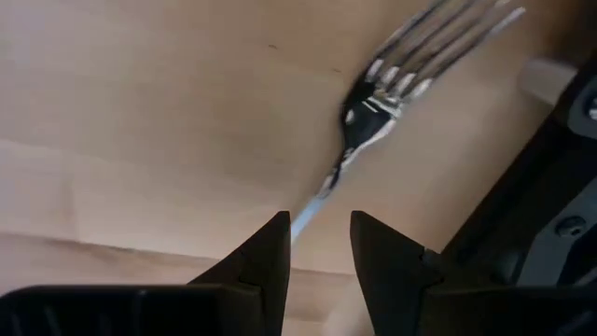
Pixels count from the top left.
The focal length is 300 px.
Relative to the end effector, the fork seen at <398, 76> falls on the right.
